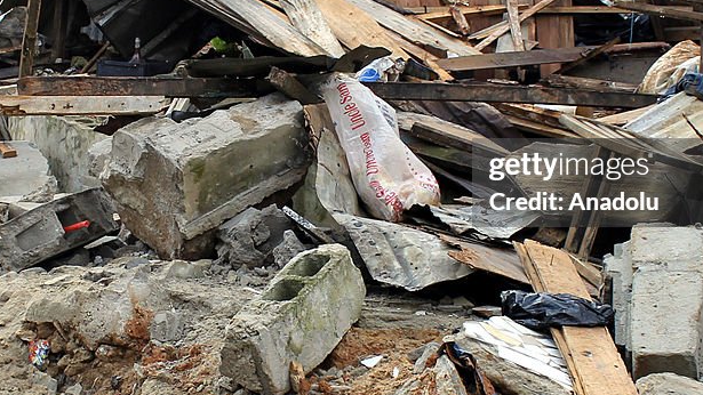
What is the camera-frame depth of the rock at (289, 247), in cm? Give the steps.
Edge pixels: (274, 264), (302, 242)
True size across the line of sight ≈ 16.8 cm
Apparent size = √((302 - 274)² + (264 - 242)²) = 36 px
Focal length ≈ 1040 px
Depth = focal length · true size / apparent size = 1040 · 16.8 / 36 = 485.3 cm
